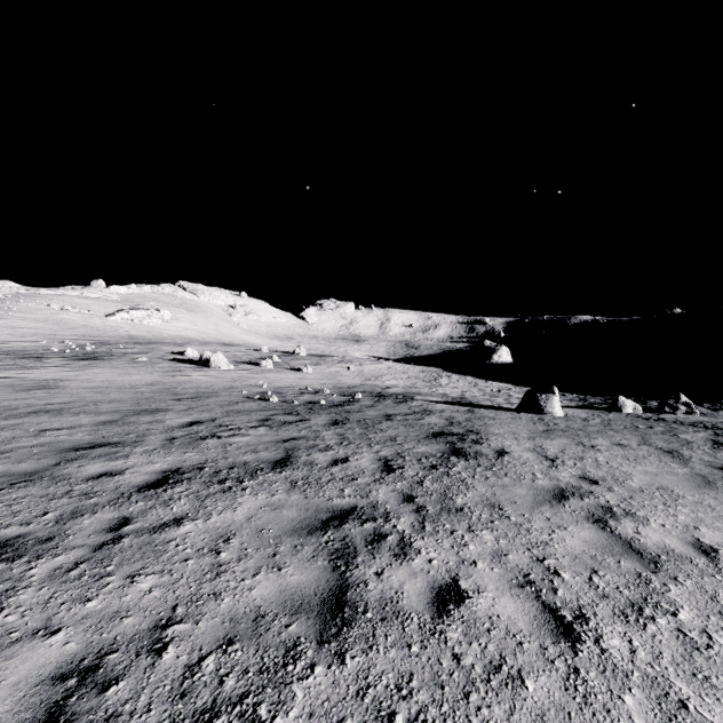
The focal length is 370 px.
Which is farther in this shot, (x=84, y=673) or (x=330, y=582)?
(x=330, y=582)

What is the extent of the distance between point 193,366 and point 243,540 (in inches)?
961

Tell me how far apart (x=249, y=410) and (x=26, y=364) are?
17788 mm

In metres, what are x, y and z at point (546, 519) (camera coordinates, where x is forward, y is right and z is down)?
(5.59, 2.82, 2.44)

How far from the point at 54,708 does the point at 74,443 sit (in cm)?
687

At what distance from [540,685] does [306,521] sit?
3142 millimetres

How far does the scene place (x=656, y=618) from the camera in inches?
144

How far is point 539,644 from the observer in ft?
10.6

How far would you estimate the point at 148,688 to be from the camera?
2.59 m

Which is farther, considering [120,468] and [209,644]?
[120,468]

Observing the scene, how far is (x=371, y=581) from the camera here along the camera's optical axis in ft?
12.8

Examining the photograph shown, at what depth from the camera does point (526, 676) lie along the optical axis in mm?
2897

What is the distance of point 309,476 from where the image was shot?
6711 millimetres

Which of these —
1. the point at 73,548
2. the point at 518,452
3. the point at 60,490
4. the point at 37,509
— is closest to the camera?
the point at 73,548

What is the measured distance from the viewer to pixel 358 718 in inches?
97.8

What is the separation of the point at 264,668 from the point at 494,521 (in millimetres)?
3788

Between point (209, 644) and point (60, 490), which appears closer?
point (209, 644)

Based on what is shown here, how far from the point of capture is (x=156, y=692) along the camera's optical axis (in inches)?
101

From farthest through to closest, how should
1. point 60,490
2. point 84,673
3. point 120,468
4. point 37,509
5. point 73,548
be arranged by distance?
point 120,468
point 60,490
point 37,509
point 73,548
point 84,673

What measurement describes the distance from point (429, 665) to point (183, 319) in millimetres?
79710

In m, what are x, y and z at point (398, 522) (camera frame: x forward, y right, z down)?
(5.23, 0.53, 2.32)

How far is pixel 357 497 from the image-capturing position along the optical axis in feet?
19.6

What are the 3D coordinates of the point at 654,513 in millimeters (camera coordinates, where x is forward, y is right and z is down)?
(6148, 4922, 2560)
